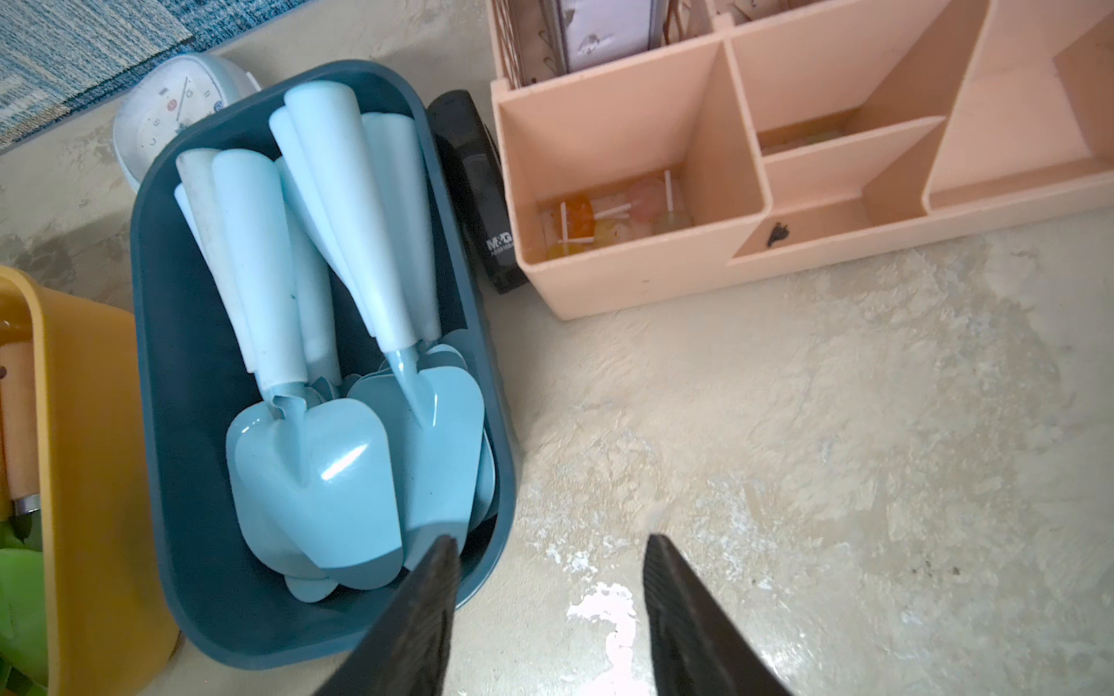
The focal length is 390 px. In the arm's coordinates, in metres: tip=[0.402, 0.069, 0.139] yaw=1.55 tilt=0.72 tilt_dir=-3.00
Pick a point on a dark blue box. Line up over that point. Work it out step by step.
Dark blue box: at (174, 361)
Spot straight below the gripper: (583, 503)
Error right in the picture ≈ -0.203 m
Error up in the picture ≈ 0.064 m
Picture right, in the arm's axes = (cos(yaw), sin(yaw)) = (cos(1.55), sin(1.55)) = (0.021, 1.000)
Picture up, in the arm's axes = (-sin(yaw), cos(yaw)) = (-1.000, 0.021)
Move = error right · picture right + error up · picture up = -0.203 · (0.021, 1.000) + 0.064 · (-1.000, 0.021) = (-0.068, -0.202) m
Target = tip + move = (0.402, 0.069) + (-0.068, -0.202) = (0.334, -0.133) m
Distance to move = √((-0.068)² + (-0.202)²) = 0.213 m
Lined up before the move (within 0.02 m)? 0.213 ≥ 0.02, so no
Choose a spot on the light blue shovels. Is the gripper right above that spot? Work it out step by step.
Light blue shovels: at (314, 470)
Spot straight below the gripper: (583, 503)
Error right in the picture ≈ -0.113 m
Error up in the picture ≈ 0.017 m
Picture right, in the arm's axes = (cos(yaw), sin(yaw)) = (cos(1.55), sin(1.55)) = (0.021, 1.000)
Picture up, in the arm's axes = (-sin(yaw), cos(yaw)) = (-1.000, 0.021)
Move = error right · picture right + error up · picture up = -0.113 · (0.021, 1.000) + 0.017 · (-1.000, 0.021) = (-0.019, -0.113) m
Target = tip + move = (0.402, 0.069) + (-0.019, -0.113) = (0.383, -0.044) m
Distance to move = √((-0.019)² + (-0.113)²) = 0.115 m
Lined up (within 0.02 m)? 0.115 ≥ 0.02, so no
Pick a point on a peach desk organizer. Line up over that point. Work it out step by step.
Peach desk organizer: at (633, 271)
Spot straight below the gripper: (583, 503)
Error right in the picture ≈ 0.025 m
Error up in the picture ≈ 0.090 m
Picture right, in the arm's axes = (cos(yaw), sin(yaw)) = (cos(1.55), sin(1.55)) = (0.021, 1.000)
Picture up, in the arm's axes = (-sin(yaw), cos(yaw)) = (-1.000, 0.021)
Move = error right · picture right + error up · picture up = 0.025 · (0.021, 1.000) + 0.090 · (-1.000, 0.021) = (-0.089, 0.027) m
Target = tip + move = (0.402, 0.069) + (-0.089, 0.027) = (0.313, 0.096) m
Distance to move = √((-0.089)² + 0.027²) = 0.093 m
Lined up before the move (within 0.02 m)? 0.093 ≥ 0.02, so no
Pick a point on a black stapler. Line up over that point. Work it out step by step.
Black stapler: at (476, 193)
Spot straight below the gripper: (583, 503)
Error right in the picture ≈ -0.052 m
Error up in the picture ≈ 0.149 m
Picture right, in the arm's axes = (cos(yaw), sin(yaw)) = (cos(1.55), sin(1.55)) = (0.021, 1.000)
Picture up, in the arm's axes = (-sin(yaw), cos(yaw)) = (-1.000, 0.021)
Move = error right · picture right + error up · picture up = -0.052 · (0.021, 1.000) + 0.149 · (-1.000, 0.021) = (-0.150, -0.049) m
Target = tip + move = (0.402, 0.069) + (-0.150, -0.049) = (0.252, 0.020) m
Distance to move = √((-0.150)² + (-0.049)²) = 0.158 m
Lined up before the move (within 0.02 m)? 0.158 ≥ 0.02, so no
